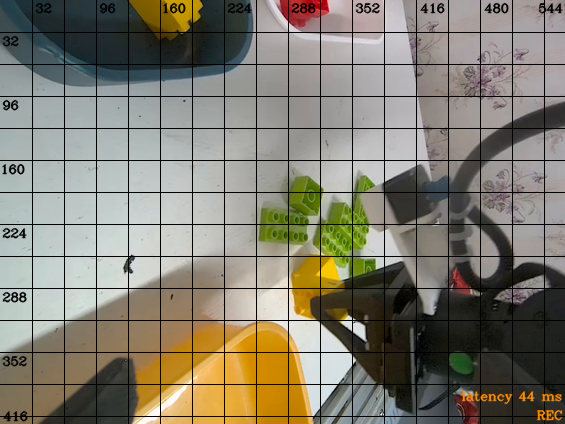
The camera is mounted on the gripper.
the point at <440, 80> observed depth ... 72 cm
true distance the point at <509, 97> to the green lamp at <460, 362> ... 62 cm
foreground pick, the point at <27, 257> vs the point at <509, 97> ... the point at <27, 257>
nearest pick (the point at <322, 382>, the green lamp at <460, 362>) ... the green lamp at <460, 362>
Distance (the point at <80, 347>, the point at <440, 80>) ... 76 cm
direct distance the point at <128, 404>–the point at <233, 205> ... 24 cm
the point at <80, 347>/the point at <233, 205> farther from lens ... the point at <233, 205>
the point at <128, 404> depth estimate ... 10 cm
